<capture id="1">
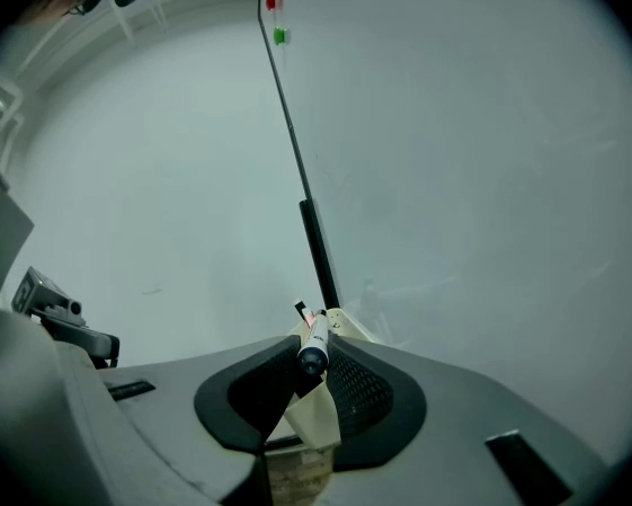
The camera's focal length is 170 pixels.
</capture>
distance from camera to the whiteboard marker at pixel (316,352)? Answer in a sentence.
That's 3.8 inches.

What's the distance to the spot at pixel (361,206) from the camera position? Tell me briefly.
Depth: 4.3 inches.

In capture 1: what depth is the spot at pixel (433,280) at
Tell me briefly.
Estimated at 2.6 inches.

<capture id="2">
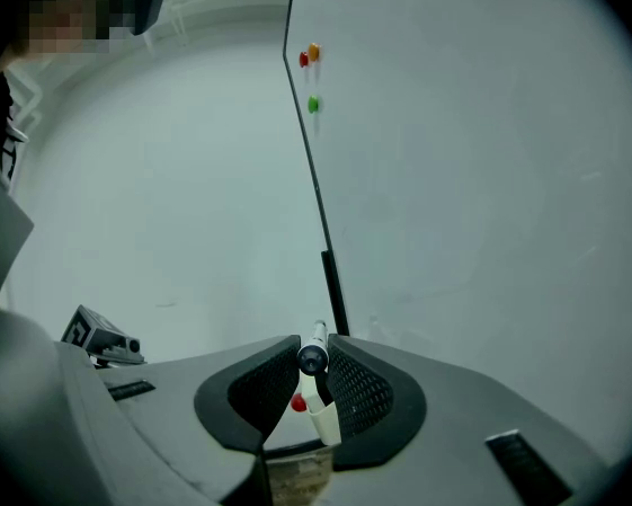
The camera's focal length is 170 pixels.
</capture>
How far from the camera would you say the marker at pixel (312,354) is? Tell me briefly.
Close to 3.8 inches.

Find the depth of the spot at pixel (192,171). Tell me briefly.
24.7 inches, roughly.

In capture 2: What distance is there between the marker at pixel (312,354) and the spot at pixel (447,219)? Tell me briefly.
Roughly 4.4 inches in a straight line.

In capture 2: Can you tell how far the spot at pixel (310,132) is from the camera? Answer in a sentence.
I'd estimate 10.5 inches.

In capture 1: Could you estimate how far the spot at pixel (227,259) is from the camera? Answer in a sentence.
Its depth is about 24.4 inches.

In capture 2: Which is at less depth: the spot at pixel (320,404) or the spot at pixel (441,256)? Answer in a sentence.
That's the spot at pixel (441,256).

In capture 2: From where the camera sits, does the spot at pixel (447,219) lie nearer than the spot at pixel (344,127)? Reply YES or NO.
YES

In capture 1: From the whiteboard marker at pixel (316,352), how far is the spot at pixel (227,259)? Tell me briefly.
Estimated: 24.8 inches.

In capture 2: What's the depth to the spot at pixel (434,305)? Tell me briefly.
Looks like 3.9 inches.

